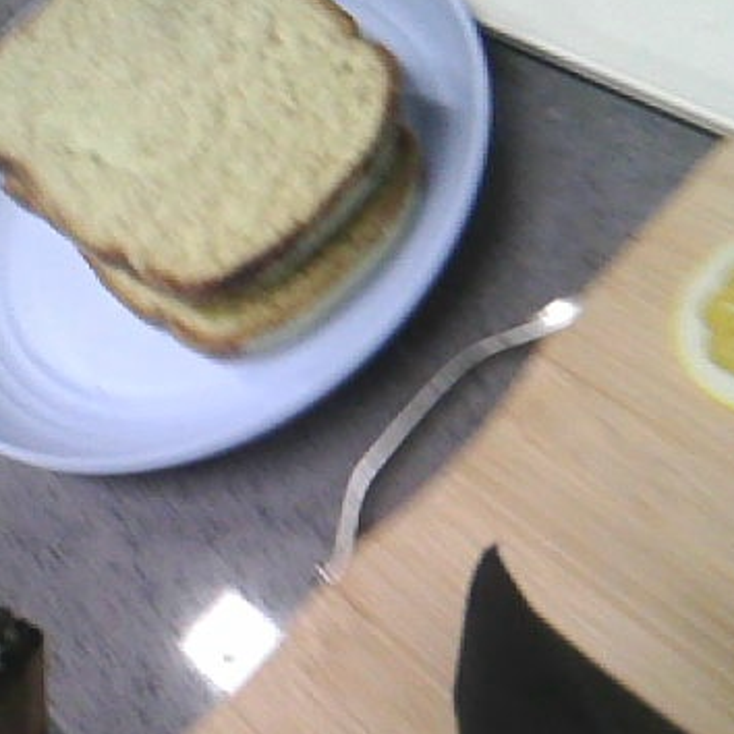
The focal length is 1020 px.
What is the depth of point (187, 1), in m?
0.334
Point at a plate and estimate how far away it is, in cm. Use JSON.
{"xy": [19, 345], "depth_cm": 38.7}
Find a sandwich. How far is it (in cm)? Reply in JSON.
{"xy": [191, 108], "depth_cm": 32.1}
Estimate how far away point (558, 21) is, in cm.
34.0
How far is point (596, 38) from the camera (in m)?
0.332
